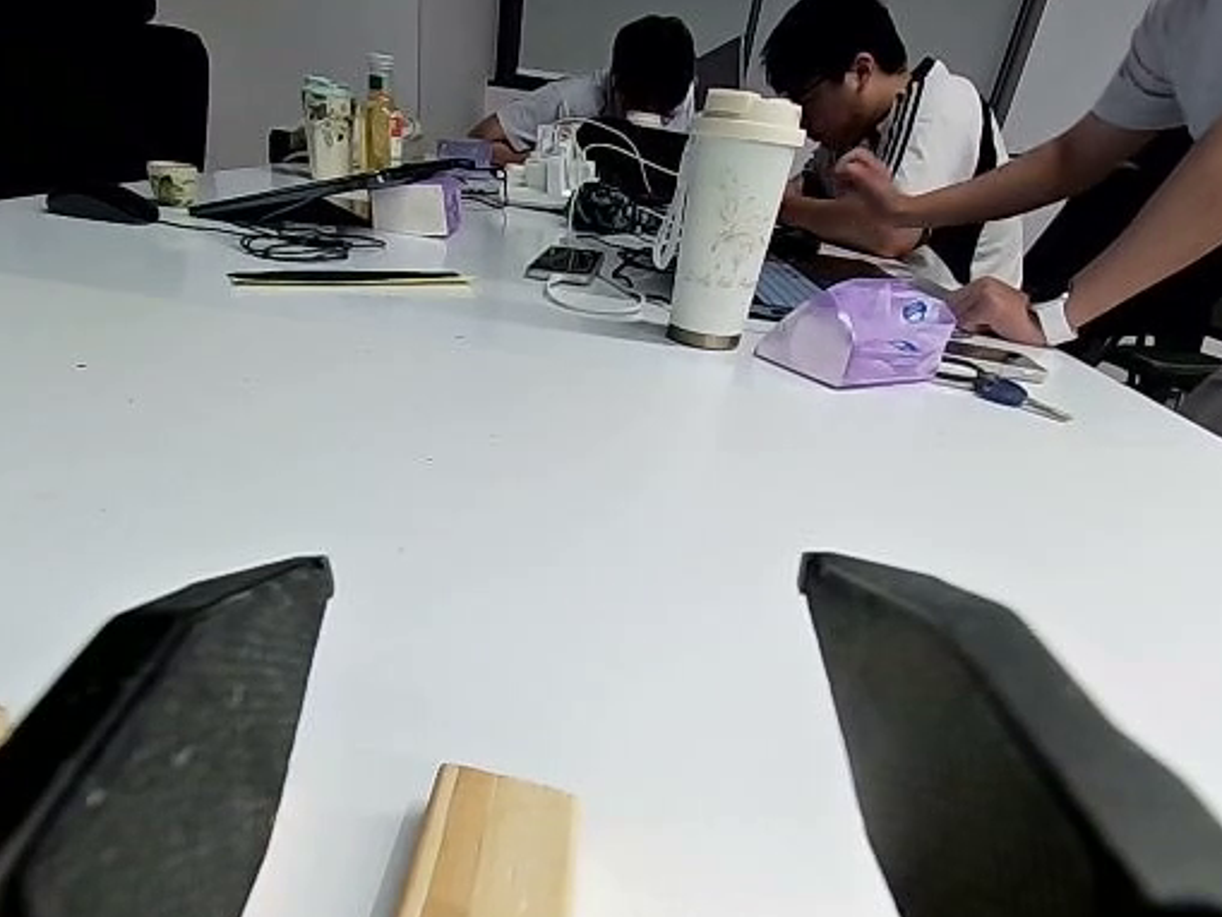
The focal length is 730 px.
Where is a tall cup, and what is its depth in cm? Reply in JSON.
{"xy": [731, 217], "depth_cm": 56.0}
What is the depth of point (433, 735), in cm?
20.6
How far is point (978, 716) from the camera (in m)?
0.06
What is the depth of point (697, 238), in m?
0.57
